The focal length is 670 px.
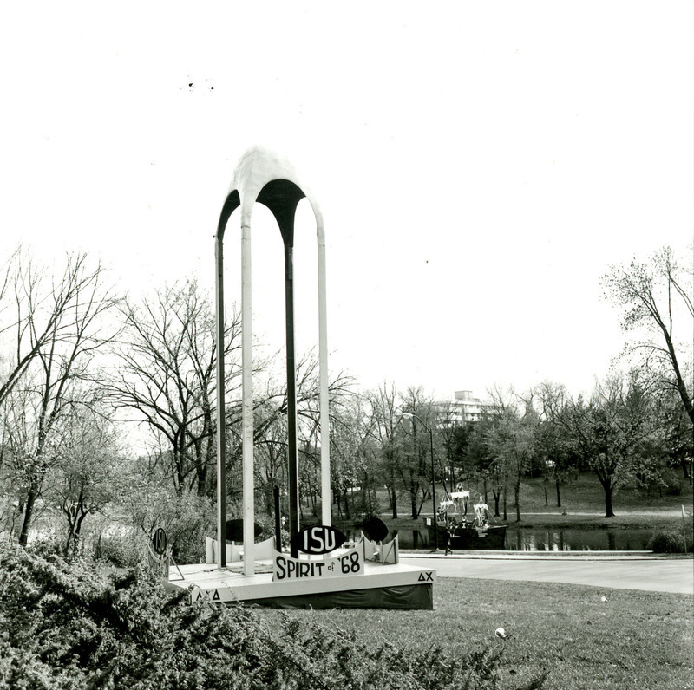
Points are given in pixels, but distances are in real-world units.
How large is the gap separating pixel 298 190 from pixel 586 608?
7.98 metres

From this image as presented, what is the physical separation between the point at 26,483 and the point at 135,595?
52.4ft

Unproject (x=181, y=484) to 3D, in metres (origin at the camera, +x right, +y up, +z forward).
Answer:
(-5.96, -5.02, 24.23)

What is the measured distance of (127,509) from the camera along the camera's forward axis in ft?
62.3

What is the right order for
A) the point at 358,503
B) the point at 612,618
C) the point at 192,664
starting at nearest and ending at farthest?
the point at 192,664 < the point at 612,618 < the point at 358,503

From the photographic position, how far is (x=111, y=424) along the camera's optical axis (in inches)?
927

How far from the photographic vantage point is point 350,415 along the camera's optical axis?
90.3ft

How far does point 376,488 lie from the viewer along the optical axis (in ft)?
162

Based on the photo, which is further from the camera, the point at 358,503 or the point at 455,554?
the point at 358,503

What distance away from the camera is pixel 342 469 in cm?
2725

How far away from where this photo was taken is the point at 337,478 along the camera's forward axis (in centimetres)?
2870

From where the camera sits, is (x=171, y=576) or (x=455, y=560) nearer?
(x=171, y=576)

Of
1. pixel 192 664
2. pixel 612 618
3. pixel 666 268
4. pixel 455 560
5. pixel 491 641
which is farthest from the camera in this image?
pixel 666 268

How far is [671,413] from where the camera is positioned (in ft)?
93.3

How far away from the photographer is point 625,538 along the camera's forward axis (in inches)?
1314

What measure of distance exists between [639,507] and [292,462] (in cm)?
4660

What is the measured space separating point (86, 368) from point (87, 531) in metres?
6.84

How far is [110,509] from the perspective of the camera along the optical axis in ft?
64.4

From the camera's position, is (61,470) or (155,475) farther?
(155,475)

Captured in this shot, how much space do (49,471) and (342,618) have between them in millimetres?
13231

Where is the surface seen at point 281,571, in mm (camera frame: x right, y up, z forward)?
(-872, -3022, 8945)

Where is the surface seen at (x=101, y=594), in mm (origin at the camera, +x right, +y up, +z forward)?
(-1685, -1709, 4602)

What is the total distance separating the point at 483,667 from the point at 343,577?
17.4 feet
